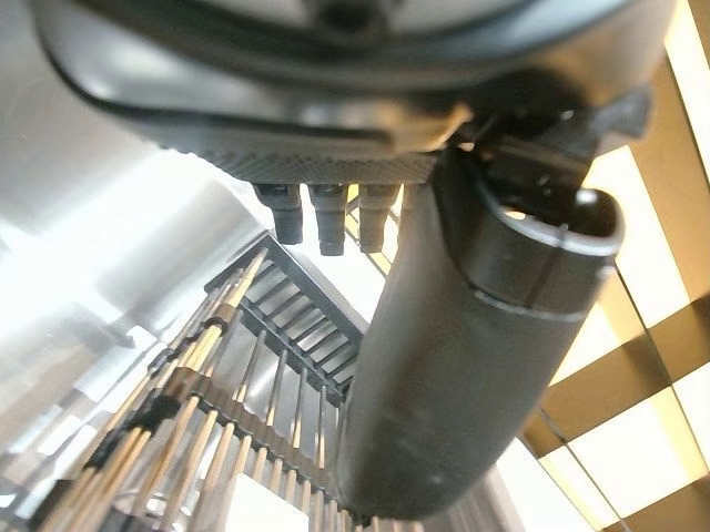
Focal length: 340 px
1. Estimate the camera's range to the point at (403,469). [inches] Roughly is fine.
The point at (403,469) sits 3 inches from the camera.
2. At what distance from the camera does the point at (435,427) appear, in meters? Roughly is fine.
The point at (435,427) is at a depth of 0.07 meters.
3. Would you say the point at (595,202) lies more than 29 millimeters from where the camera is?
Yes.
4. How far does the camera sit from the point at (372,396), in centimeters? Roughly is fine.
The distance from the camera to the point at (372,396) is 7 centimeters.
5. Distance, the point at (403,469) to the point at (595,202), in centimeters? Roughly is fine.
In the real scene, the point at (403,469) and the point at (595,202) are separated by 6 centimeters, point to point.
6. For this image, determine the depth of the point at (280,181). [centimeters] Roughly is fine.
From where the picture was taken, the point at (280,181) is about 8 centimeters away.
